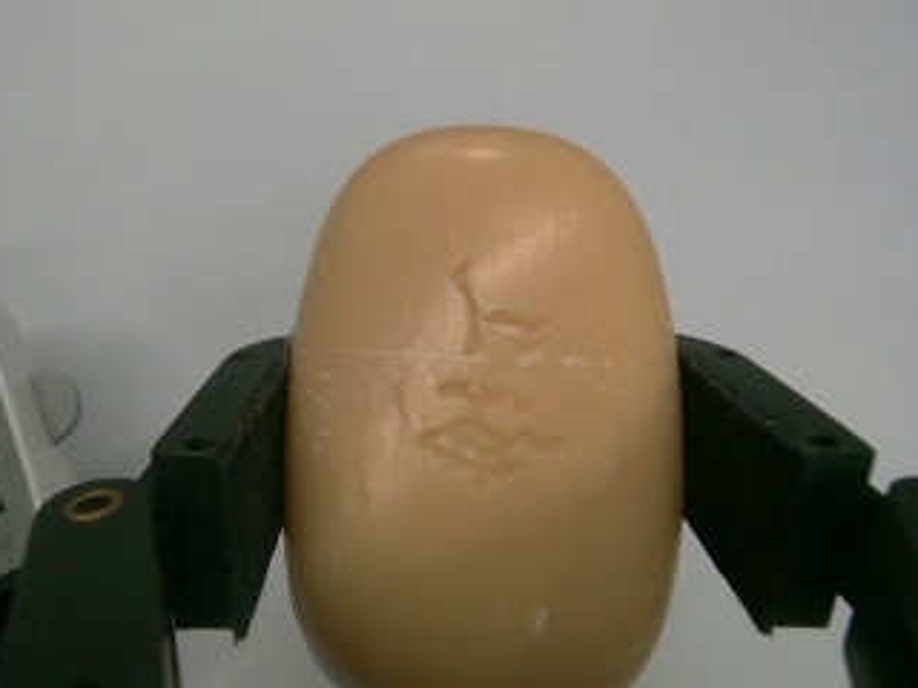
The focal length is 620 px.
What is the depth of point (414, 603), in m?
0.074
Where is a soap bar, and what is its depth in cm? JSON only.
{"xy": [483, 457], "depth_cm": 7.6}
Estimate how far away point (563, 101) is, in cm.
27.1
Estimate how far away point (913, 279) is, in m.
0.233
